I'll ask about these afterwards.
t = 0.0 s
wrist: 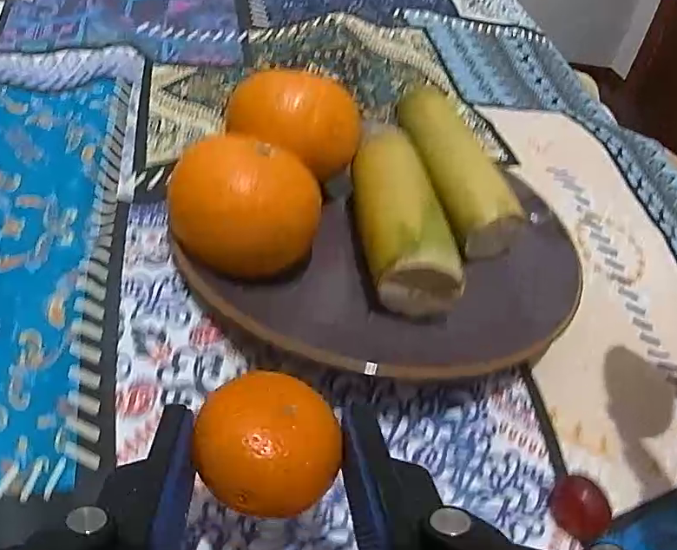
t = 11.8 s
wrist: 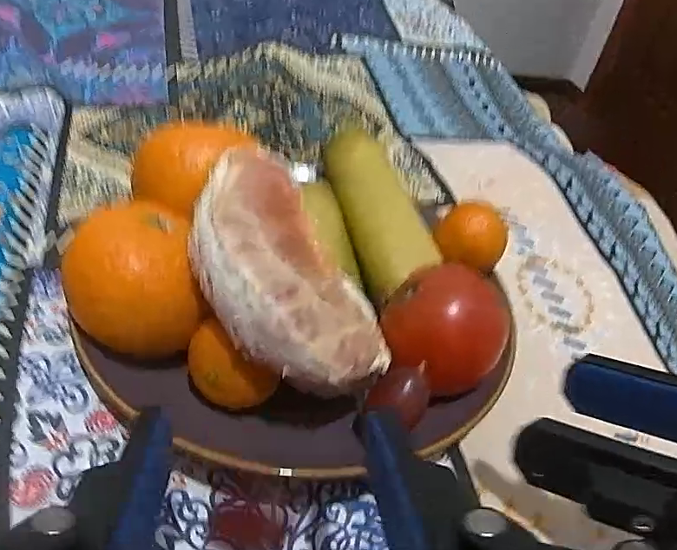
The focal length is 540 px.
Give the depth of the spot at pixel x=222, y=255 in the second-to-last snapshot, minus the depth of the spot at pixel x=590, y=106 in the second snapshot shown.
-181.7 cm.
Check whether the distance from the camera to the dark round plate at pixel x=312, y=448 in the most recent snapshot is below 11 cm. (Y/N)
N.
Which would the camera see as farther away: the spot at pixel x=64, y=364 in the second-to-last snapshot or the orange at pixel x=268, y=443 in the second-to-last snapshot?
The spot at pixel x=64, y=364 in the second-to-last snapshot.
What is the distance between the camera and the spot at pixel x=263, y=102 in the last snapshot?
About 35.1 cm.
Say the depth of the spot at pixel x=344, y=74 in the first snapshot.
About 36.6 cm.
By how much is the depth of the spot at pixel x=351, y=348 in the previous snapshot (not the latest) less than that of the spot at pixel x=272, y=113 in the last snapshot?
16.0 cm.
